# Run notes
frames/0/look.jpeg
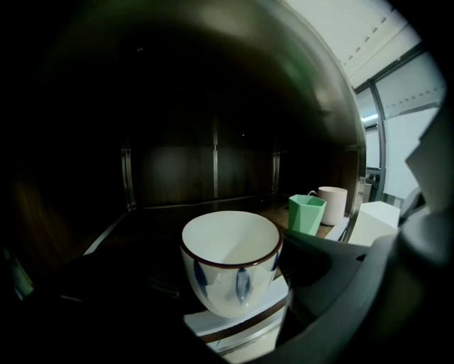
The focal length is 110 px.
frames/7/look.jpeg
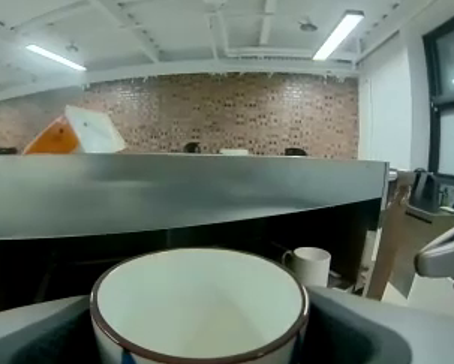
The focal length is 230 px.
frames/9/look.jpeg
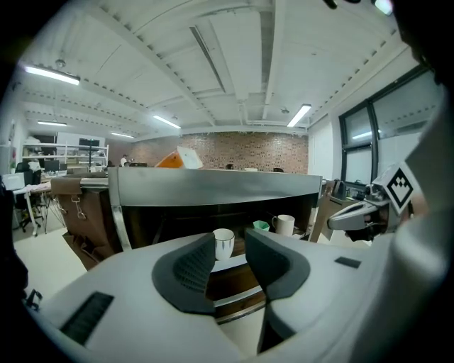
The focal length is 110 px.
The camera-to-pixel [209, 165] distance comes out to 3.964 m.
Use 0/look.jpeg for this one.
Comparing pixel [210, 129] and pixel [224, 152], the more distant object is pixel [224, 152].
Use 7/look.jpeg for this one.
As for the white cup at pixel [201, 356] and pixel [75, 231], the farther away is pixel [75, 231].
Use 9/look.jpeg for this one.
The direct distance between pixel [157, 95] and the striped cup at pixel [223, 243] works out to 3.400 m.
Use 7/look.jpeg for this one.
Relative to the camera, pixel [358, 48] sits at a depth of 3.186 m.
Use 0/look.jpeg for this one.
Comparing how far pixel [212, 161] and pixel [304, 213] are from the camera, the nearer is pixel [304, 213].
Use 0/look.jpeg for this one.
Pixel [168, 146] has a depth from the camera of 0.374 m.
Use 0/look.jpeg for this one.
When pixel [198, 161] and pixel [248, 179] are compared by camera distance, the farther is pixel [248, 179].
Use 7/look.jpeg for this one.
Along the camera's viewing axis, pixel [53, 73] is 3.538 m out.
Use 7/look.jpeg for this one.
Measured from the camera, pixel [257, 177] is 0.275 m away.
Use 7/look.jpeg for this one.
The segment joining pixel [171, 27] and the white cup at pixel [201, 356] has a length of 3.656 m.
